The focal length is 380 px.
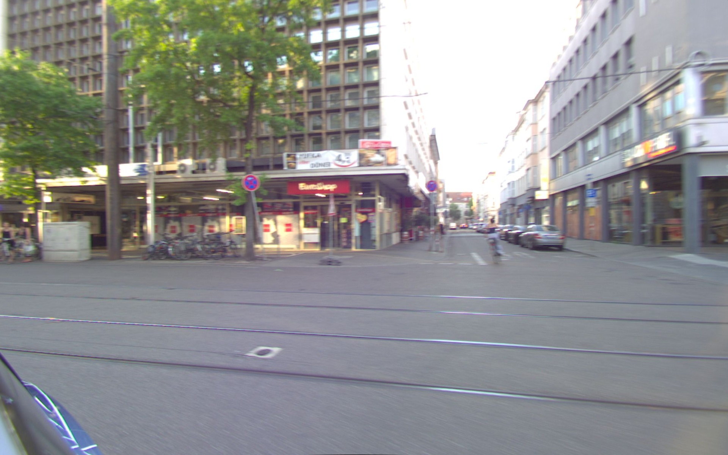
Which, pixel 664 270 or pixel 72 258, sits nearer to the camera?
pixel 664 270

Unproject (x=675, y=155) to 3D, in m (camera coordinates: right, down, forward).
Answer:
(13.28, -2.90, 15.86)

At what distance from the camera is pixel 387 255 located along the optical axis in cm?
1701

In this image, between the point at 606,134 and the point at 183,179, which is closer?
the point at 183,179

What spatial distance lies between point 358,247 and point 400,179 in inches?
160

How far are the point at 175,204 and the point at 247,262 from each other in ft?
30.4

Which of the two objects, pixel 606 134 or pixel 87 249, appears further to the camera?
pixel 606 134

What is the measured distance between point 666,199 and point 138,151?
119 feet

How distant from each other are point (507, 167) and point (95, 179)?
2135 inches

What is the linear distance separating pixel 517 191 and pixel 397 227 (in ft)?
123

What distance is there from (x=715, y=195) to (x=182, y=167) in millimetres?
25972

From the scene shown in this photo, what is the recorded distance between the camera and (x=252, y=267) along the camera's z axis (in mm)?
13287

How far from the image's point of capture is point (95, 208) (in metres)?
24.5

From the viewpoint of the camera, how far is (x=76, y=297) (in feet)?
27.7

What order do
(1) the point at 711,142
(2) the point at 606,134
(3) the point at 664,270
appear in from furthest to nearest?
(2) the point at 606,134 → (1) the point at 711,142 → (3) the point at 664,270

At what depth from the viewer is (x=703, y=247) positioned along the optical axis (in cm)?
1479

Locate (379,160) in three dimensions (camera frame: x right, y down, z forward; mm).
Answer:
(930, -2753, 16394)

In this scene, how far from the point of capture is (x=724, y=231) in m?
20.1

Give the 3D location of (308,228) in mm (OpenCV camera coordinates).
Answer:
(-2555, 123, 19324)

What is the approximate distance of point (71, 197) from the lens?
20564mm

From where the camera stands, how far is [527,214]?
47.2 meters

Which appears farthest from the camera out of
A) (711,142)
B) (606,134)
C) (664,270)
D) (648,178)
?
(606,134)

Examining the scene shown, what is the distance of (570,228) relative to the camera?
3123cm
